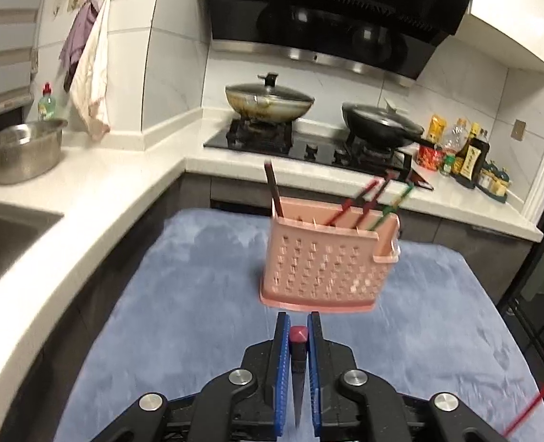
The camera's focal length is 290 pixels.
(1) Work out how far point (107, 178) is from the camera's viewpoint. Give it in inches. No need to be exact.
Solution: The estimated depth of point (107, 178) from the camera is 23 inches.
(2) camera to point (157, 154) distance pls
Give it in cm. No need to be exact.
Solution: Seen from the camera, point (157, 154) lies at a depth of 76 centimeters.
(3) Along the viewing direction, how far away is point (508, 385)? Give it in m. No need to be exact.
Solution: The range from the camera to point (508, 385) is 0.30 meters.
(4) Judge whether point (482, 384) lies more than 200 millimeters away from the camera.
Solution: Yes
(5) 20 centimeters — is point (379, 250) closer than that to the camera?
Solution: No
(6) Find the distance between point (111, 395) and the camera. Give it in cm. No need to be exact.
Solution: The distance from the camera to point (111, 395) is 26 centimeters.
